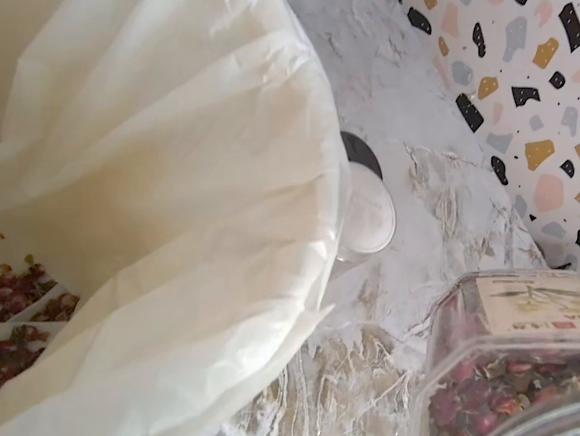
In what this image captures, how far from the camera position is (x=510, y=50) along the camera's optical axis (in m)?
0.660

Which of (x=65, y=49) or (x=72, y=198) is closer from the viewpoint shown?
(x=65, y=49)

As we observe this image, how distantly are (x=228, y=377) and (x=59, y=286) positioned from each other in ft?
0.974

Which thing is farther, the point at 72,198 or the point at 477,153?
the point at 477,153

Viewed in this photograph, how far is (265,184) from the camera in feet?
0.595

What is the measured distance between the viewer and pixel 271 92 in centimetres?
18.2

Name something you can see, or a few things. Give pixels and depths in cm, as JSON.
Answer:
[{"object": "white bag", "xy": [158, 138], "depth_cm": 23.2}]

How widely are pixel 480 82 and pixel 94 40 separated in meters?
0.604

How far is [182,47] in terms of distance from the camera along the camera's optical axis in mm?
206

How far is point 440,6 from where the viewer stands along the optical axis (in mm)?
714

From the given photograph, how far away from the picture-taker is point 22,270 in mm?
384

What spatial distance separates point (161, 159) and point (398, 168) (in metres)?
0.415

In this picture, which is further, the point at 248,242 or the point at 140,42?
the point at 140,42

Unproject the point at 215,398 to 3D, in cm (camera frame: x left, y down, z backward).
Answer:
(1.7, 4.1, -12.3)

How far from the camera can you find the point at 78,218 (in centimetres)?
32.7

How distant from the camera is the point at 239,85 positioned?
7.52 inches

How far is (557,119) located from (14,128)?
62.1 centimetres

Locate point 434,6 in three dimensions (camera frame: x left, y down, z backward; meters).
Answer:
(-0.216, -0.286, -0.721)
